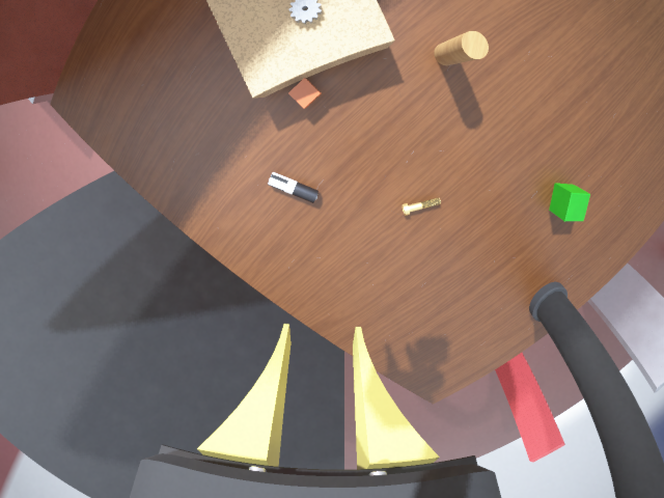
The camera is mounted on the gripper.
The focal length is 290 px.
The distance between the lens and the surface at (134, 411) is 422 mm.
The distance between the lens and the bolt at (419, 205) is 375 mm.
The distance between the lens and the box at (294, 44) is 246 mm.
The distance between the lens and the battery at (293, 187) is 361 mm.
